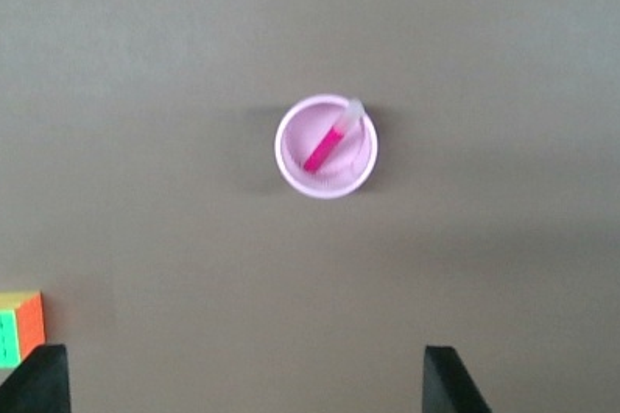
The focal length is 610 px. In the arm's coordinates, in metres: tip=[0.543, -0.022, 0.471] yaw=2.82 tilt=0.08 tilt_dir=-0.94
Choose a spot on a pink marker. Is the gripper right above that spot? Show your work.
Pink marker: pixel (351, 117)
Spot straight below the gripper: (305, 195)
Error right in the image: about 0.045 m
Error up in the image: about 0.080 m
Image right, in the arm's axes = (cos(yaw), sin(yaw)) = (cos(2.82), sin(2.82)) = (-0.949, 0.316)
Image up, in the arm's axes = (-sin(yaw), cos(yaw)) = (-0.316, -0.949)
Move = error right * image right + error up * image up = 0.045 * (-0.949, 0.316) + 0.080 * (-0.316, -0.949) = (-0.068, -0.062) m
Target = tip + move = (0.543, -0.022) + (-0.068, -0.062) = (0.475, -0.084) m
Distance to move = sqrt((-0.068)^2 + (-0.062)^2) = 0.092 m
Lined up (within 0.02 m)? 0.092 >= 0.02, so no
